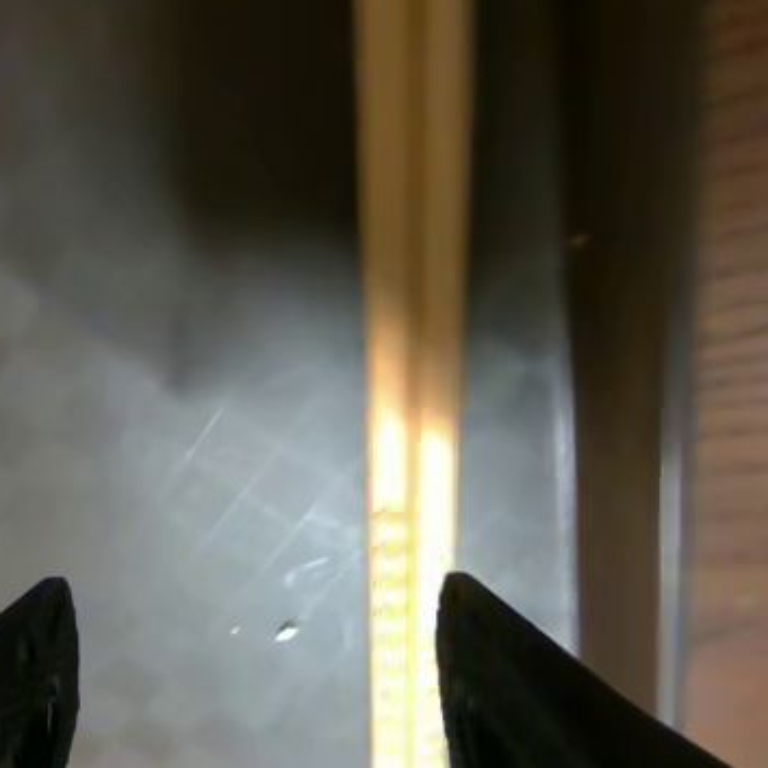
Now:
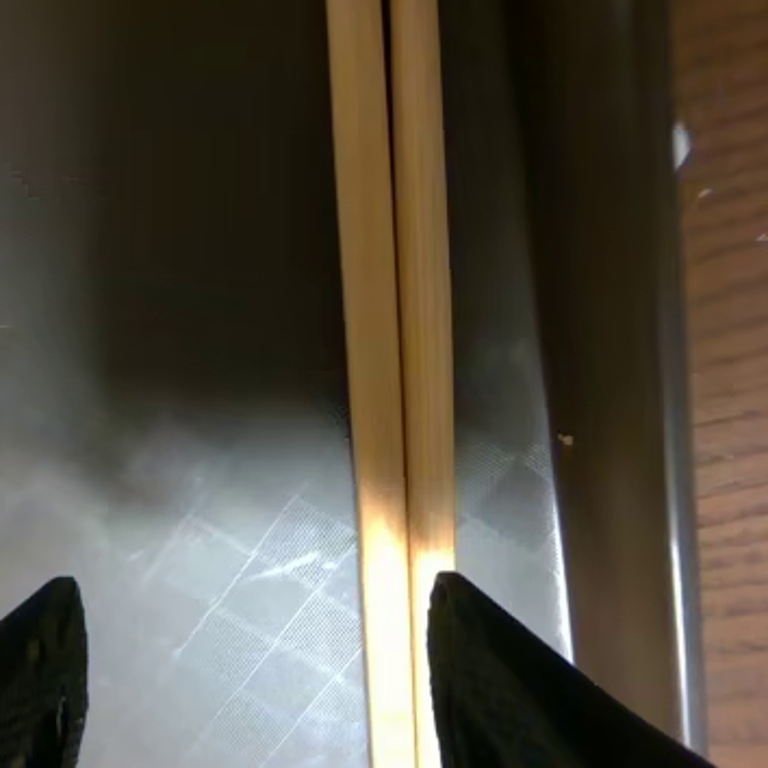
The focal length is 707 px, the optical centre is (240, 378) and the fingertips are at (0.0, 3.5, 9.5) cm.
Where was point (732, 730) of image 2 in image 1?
[719, 552]
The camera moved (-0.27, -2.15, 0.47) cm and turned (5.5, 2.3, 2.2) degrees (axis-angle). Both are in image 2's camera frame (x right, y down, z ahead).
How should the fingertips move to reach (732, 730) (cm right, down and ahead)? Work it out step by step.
In image 1: (719, 552)
Lens distortion: small
Corrected for the turn = (719, 552) rotated by (-5.5, -2.3, -2.2) degrees = (698, 602)
Shift in y = 602 - 730 = -128 px
Pixels from centre = 602 - 378 = 224 px
Depth = (focal length · move down - pixels from centre · move ahead) / shift = (707 · (-2.15) - 224 · 0.47) / (-128) = (-1520.05 - 105.28) / (-128) = -1625.33 / (-128) = 12.7 cm
Right of the camera ≈ 9.0 cm
Down from the camera ≈ 6.4 cm
Offset = (right, down, depth) - fingertips = (9.0, 6.4, 12.7) - (0.0, 3.5, 9.5) = (9.0, 2.9, 3.2) cm
Would closing now pinch that exact spot? no
